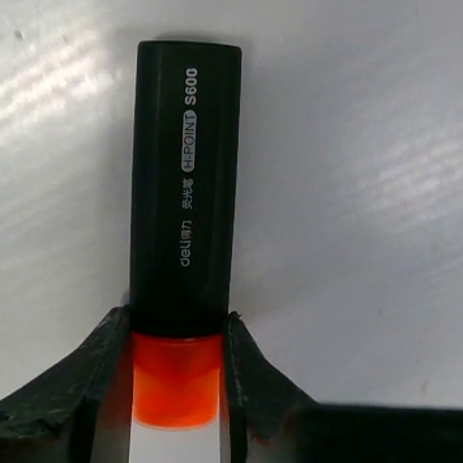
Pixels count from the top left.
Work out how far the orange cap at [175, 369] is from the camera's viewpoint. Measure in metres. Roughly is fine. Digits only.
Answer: 0.14
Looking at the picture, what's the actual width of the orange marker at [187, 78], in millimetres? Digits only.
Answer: 25
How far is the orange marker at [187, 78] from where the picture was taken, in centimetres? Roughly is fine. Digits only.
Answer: 12
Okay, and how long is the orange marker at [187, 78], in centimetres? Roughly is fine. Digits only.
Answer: 10
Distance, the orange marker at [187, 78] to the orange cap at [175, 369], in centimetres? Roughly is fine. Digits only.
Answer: 7
